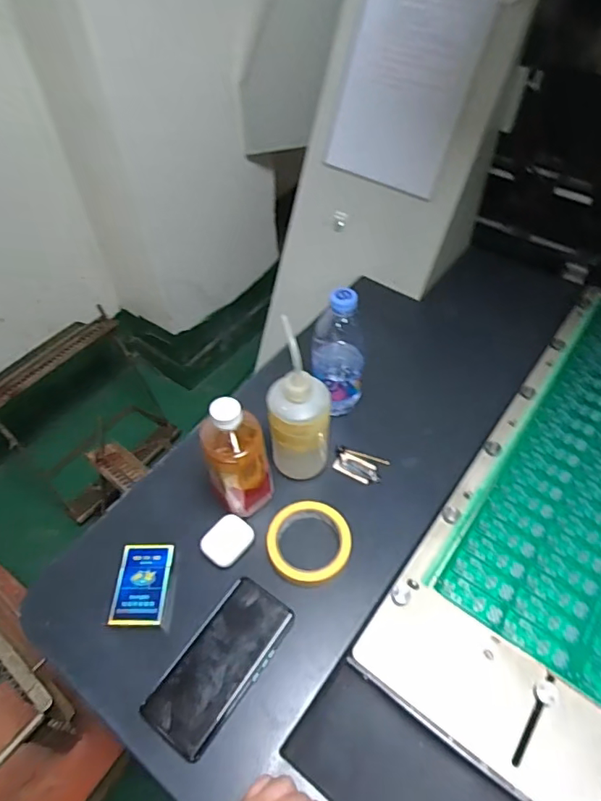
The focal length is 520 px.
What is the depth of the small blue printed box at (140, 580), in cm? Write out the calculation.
Edge pixels: (149, 544), (133, 626)
Physical span across the view ≈ 9.5 cm
Span in the image = sqrt((149 - 133)^2 + (626 - 544)^2) = 84 px
Depth = focal length * physical span / span in the image = 520 * 9.5 / 84 = 58.8 cm
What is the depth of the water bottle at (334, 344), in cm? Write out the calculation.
Edge pixels: (336, 289), (336, 417)
Physical span across the view ≈ 16.9 cm
Span in the image = 417 - 289 = 128 px
Depth = focal length * physical span / span in the image = 520 * 16.9 / 128 = 68.7 cm
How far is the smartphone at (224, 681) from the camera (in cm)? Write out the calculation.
Edge pixels: (272, 595), (166, 742)
Physical span across the view ≈ 19.1 cm
Span in the image = sqrt((272 - 166)^2 + (742 - 595)^2) = 181 px
Depth = focal length * physical span / span in the image = 520 * 19.1 / 181 = 54.9 cm
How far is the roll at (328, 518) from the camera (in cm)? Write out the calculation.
Edge pixels: (265, 543), (352, 543)
Physical span across the view ≈ 10.3 cm
Span in the image = 352 - 265 = 87 px
Depth = focal length * physical span / span in the image = 520 * 10.3 / 87 = 61.6 cm
